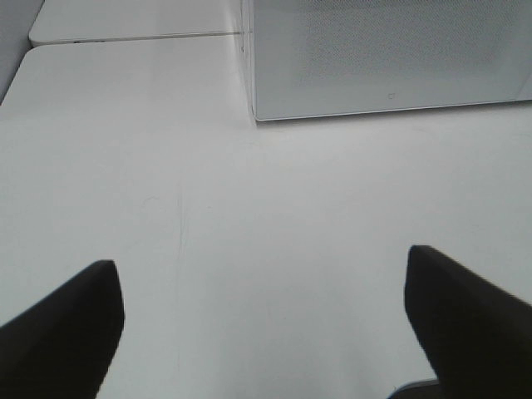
How far does the arm still need to advance before the fingertips are even with the microwave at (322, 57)?
About 39 centimeters.

Work out how far left or right the microwave is from the claw.
7 centimeters right.

In the wrist cam, what up/down offset separates the end effector's pointing axis from the microwave?
4 centimeters up.

